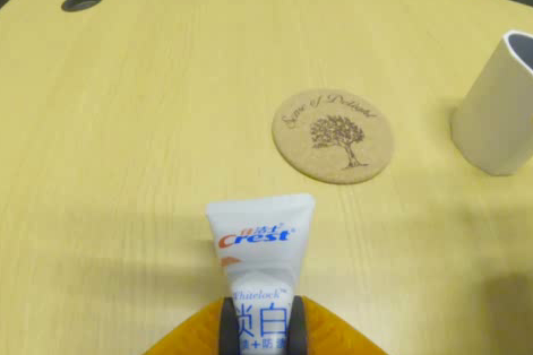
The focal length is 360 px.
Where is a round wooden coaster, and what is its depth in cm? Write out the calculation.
Pixel: (332, 127)
Opposite edges: (273, 136), (392, 136)
Size in the image = 392 - 273 = 119 px
Real size ≈ 10.1 cm
Depth = focal length × real size / size in the image = 360 × 10.1 / 119 = 30.6 cm
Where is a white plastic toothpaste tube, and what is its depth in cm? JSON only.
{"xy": [266, 268], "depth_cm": 14.1}
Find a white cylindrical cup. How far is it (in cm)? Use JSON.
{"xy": [527, 79], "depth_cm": 19.9}
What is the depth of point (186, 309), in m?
0.194
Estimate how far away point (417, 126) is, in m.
0.308
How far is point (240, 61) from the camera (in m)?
0.358
